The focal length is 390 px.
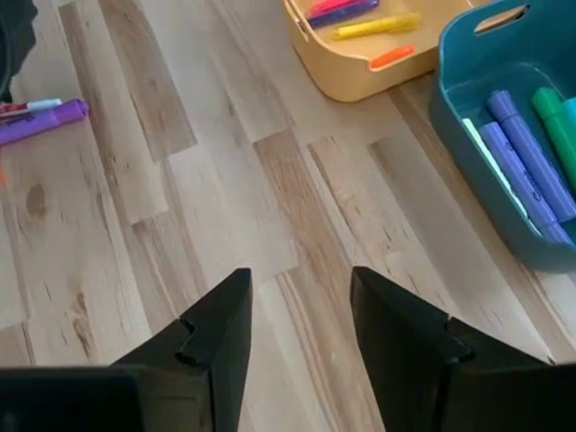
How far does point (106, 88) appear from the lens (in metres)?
0.373

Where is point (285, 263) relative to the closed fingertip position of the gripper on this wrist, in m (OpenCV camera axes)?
(-0.007, 0.019, 0.203)

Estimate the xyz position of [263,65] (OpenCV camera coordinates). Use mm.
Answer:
(-24, -147, 377)

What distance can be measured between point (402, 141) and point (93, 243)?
11.08 inches

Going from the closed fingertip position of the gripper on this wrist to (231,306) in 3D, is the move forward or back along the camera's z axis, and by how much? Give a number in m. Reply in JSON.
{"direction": "back", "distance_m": 0.030}

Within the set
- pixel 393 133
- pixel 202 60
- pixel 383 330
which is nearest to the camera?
pixel 383 330

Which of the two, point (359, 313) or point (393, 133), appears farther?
point (393, 133)

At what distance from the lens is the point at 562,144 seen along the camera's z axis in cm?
32.5

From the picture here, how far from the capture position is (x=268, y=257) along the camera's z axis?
31.5 centimetres

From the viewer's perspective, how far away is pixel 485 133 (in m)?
0.329

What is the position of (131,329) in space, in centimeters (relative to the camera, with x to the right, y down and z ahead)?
(-12.3, 8.9, 29.7)

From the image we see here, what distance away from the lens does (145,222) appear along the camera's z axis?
1.071 ft

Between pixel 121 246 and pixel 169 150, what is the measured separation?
0.314 feet

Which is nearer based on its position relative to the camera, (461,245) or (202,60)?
(461,245)

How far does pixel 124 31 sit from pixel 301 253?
0.983 feet

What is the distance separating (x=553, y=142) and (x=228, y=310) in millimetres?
352

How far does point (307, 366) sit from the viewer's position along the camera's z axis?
287mm

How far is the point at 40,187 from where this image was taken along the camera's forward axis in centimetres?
33.9

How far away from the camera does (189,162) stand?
0.344 meters

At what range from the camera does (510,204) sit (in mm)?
278

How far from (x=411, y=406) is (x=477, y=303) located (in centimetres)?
25.9

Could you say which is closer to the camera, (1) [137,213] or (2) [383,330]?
(2) [383,330]

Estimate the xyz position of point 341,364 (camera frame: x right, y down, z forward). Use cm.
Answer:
(3.9, 10.8, 28.7)

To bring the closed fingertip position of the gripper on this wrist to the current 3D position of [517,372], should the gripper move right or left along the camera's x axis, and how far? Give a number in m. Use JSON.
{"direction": "right", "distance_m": 0.022}

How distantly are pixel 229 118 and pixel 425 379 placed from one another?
1.064 feet

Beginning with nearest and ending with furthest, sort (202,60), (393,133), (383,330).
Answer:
(383,330) < (393,133) < (202,60)

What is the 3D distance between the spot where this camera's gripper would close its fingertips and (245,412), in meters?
0.211
